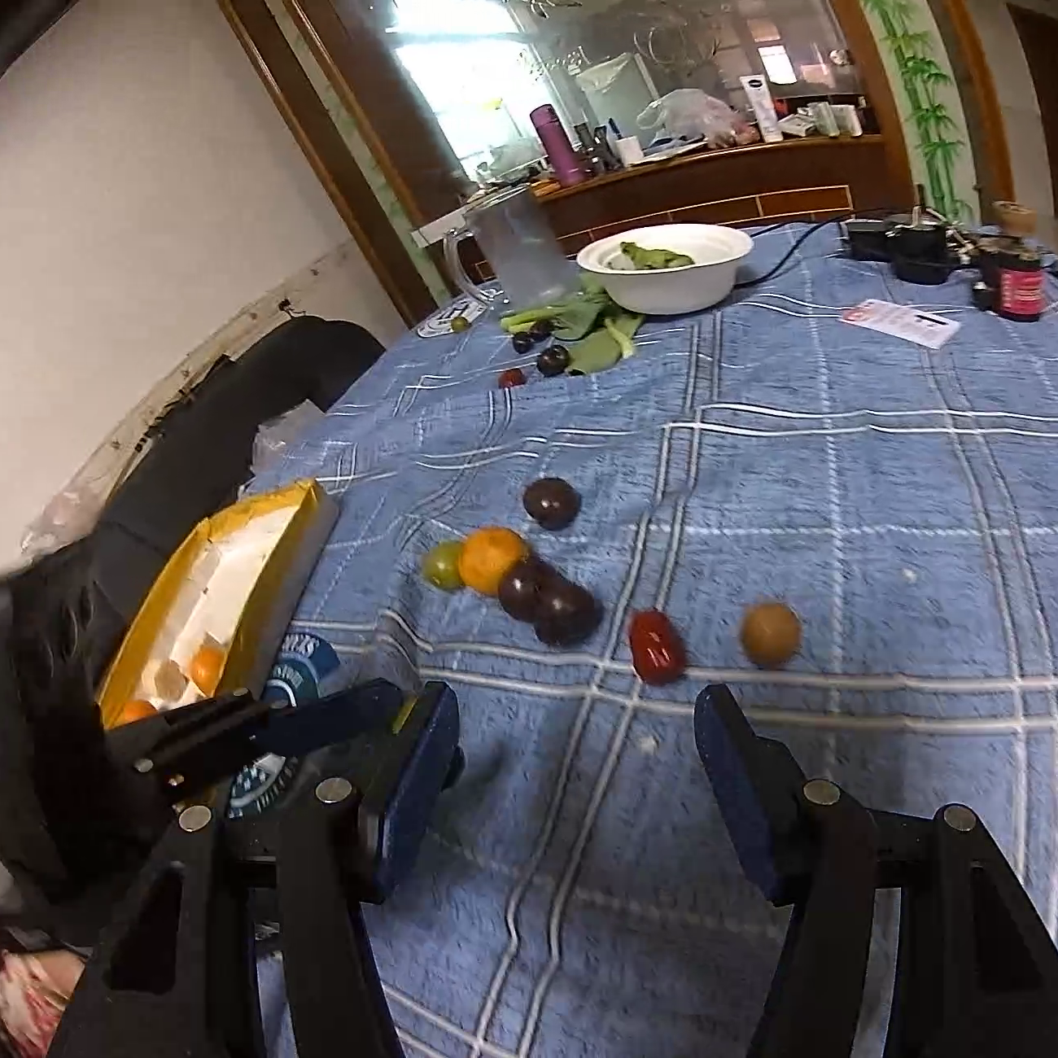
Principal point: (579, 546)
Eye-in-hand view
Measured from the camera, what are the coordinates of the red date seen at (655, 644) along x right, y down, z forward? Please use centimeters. (2.8, 2.9, 17.0)
